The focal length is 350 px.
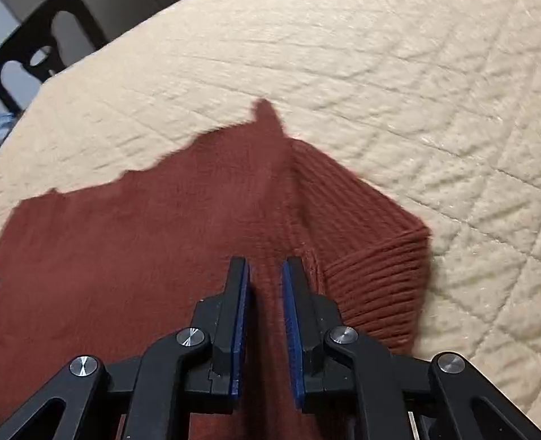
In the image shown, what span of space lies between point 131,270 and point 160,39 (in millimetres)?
339

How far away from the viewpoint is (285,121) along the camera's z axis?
185 millimetres

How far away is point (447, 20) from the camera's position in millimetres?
175

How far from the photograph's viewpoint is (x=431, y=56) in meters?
0.163

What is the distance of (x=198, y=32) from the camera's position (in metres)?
0.332

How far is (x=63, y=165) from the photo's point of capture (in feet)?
0.971

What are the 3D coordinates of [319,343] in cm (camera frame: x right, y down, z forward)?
(1.2, 3.0, 7.9)

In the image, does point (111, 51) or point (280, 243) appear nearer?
point (280, 243)

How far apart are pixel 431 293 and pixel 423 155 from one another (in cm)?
6.0

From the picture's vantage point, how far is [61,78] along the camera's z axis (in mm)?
525

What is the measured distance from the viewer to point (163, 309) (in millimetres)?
138

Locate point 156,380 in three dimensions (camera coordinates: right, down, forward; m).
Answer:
(-0.024, 0.035, 0.065)

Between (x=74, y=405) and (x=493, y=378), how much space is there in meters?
0.111

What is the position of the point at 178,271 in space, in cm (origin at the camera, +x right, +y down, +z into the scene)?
(-3.9, 2.3, 14.5)

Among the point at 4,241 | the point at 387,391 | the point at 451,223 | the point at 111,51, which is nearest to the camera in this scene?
the point at 387,391

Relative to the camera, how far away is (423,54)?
0.167 metres

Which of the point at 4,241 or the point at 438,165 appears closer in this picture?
the point at 438,165

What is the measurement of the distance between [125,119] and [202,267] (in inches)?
8.19

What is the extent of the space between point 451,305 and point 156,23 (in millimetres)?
516

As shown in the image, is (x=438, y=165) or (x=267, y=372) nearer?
(x=267, y=372)

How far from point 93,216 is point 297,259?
0.152 metres

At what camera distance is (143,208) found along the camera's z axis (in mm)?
184

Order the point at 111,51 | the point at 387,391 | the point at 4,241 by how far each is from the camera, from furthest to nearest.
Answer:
1. the point at 111,51
2. the point at 4,241
3. the point at 387,391
